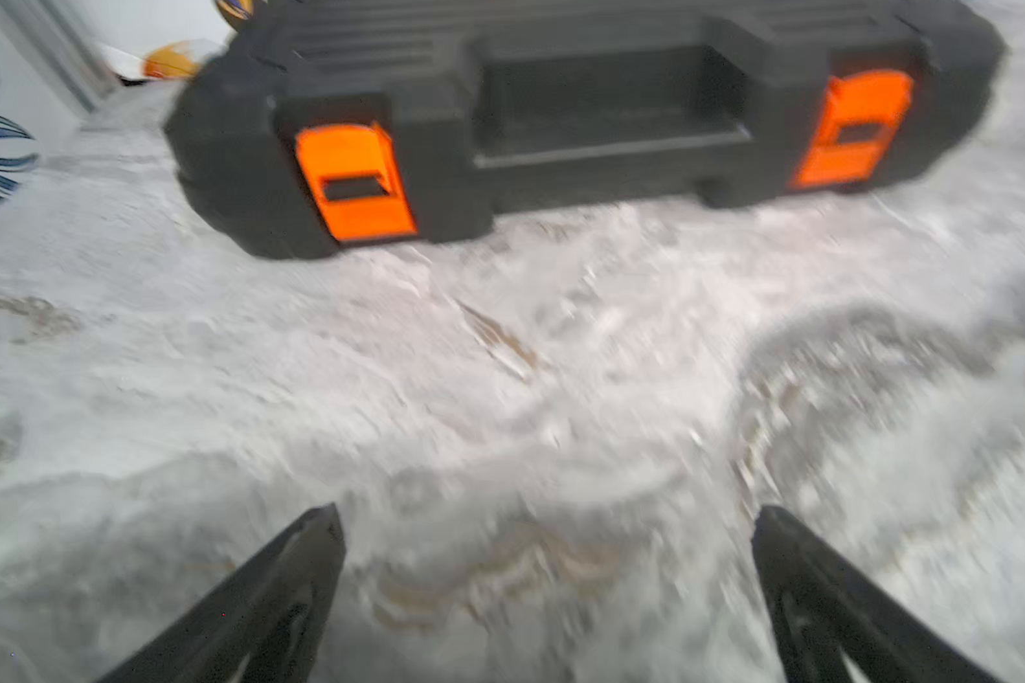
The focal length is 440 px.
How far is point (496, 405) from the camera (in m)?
0.166
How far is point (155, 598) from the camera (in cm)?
12.9
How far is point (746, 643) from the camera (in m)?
0.119
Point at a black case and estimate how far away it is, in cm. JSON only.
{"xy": [645, 80], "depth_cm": 21.0}
